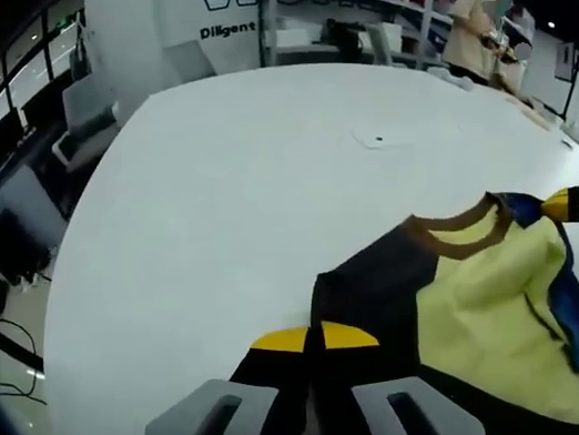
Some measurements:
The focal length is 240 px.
**Question:** How far away from the viewer does the white table at (232, 209) sit? Use a full sentence.
**Answer:** From the lens, the white table at (232, 209) is about 0.233 metres away.

**Question:** Which is at less depth: the shirt at (487, 309) or the brown collar at (465, 236)? Use a full sentence.
**Answer:** The shirt at (487, 309) and the brown collar at (465, 236) differ in depth, and the closer of them is the shirt.

**Question:** I'm trying to figure out how much farther back point (216, 43) is than point (383, 273). Any idea? Use a full sentence.
**Answer:** The front-to-back separation from point (383, 273) back to point (216, 43) is 1.572 metres.

**Question:** distance camera point (408, 303)
Use a full sentence.
**Answer:** Point (408, 303) lies at roughly 0.137 metres from the camera.

